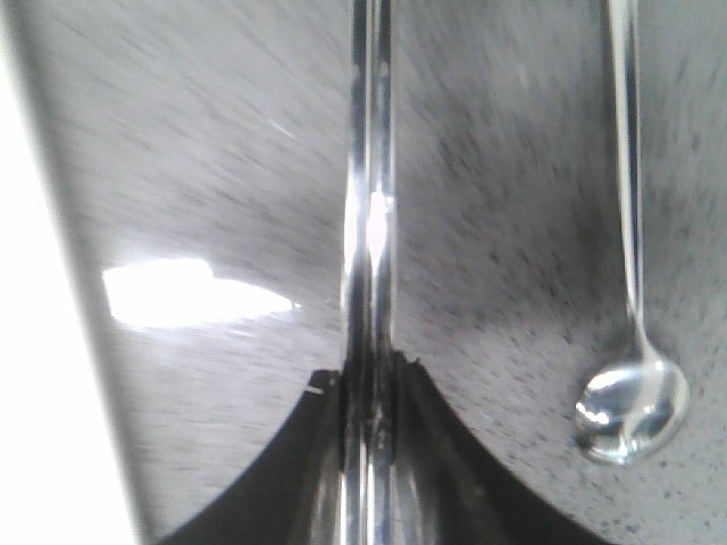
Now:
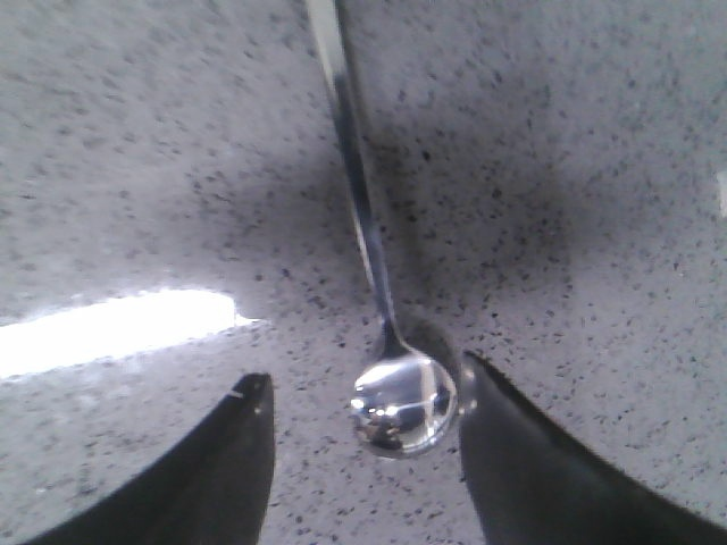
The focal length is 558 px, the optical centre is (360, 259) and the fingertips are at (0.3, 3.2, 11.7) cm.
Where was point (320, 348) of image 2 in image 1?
[545, 339]
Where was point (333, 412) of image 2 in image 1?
[547, 408]
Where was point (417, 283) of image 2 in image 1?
[660, 282]
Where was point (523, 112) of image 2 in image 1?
out of view
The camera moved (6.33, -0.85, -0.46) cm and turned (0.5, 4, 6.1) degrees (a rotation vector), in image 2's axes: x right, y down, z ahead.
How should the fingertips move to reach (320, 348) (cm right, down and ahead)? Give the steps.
In image 1: (545, 339)
Lens distortion: small
Corrected for the turn = (545, 339) rotated by (-0.5, -4, -6.1) degrees = (510, 325)
Disparity in x = 510 - 320 = 190 px
Pixels from centre = 510 - 360 = 150 px
Depth = (focal length * move right - pixels from centre * move ahead) / disparity = (558 * 6.33 - 150 * (-0.46)) / 190 = (3532.14 - (-69)) / 190 = 3601.14 / 190 = 19.0 cm
Right of the camera = (x - centre x) * depth / focal length = (320 - 360) * 19.0 / 558 = -1.4 cm
Down from the camera = (y - centre y) * depth / focal length = (348 - 259) * 19.0 / 558 = 3.0 cm
From the fingertips = (right, down, depth) - fingertips = (-1.4, 3.0, 19.0) - (0.3, 3.2, 11.7) = (-1.7, -0.2, 7.3) cm
Between the fingers? no
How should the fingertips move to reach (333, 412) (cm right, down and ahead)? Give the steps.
In image 1: (547, 408)
Lens distortion: small
Corrected for the turn = (547, 408) rotated by (-0.5, -4, -6.1) degrees = (520, 392)
Disparity in x = 520 - 333 = 187 px
Pixels from centre = 520 - 360 = 160 px
Depth = (focal length * move right - pixels from centre * move ahead) / disparity = (558 * 6.33 - 160 * (-0.46)) / 187 = (3532.14 - (-73.6)) / 187 = 3605.74 / 187 = 19.3 cm
Right of the camera = (x - centre x) * depth / focal length = (333 - 360) * 19.3 / 558 = -0.9 cm
Down from the camera = (y - centre y) * depth / focal length = (412 - 259) * 19.3 / 558 = 5.3 cm
From the fingertips = (right, down, depth) - fingertips = (-0.9, 5.3, 19.3) - (0.3, 3.2, 11.7) = (-1.2, 2.1, 7.6) cm
Between the fingers? no
